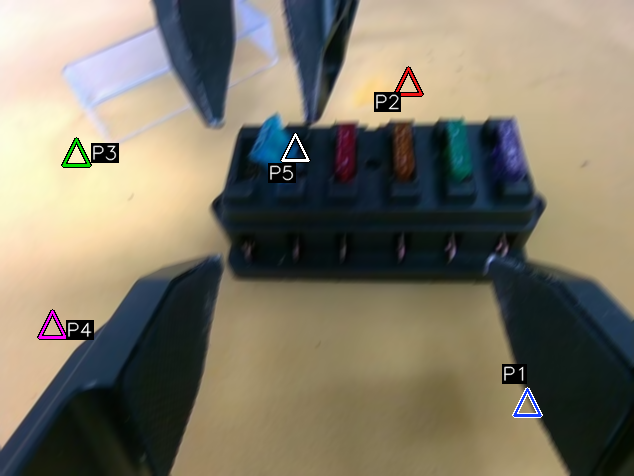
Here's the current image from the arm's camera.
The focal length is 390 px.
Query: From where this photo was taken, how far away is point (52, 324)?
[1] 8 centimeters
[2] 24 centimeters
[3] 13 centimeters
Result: [3]
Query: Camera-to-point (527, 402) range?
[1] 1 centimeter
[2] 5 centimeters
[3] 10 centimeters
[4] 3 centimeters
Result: [3]
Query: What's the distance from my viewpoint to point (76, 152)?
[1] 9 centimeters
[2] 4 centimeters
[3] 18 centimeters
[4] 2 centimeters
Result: [3]
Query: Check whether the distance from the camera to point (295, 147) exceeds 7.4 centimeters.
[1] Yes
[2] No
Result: [1]
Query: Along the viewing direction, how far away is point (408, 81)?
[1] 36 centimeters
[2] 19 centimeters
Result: [2]
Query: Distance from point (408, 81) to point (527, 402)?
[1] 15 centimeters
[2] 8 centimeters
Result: [1]
